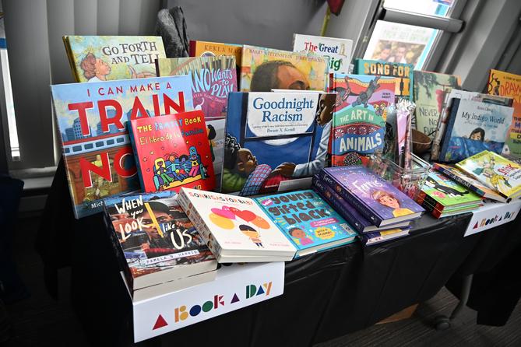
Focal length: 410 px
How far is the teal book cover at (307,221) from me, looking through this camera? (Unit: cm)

The teal book cover at (307,221) is at a depth of 74.9 centimetres.

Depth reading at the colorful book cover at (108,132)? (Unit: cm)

From the lens, the colorful book cover at (108,132) is about 70.6 centimetres away.

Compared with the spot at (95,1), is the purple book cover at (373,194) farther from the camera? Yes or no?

No.

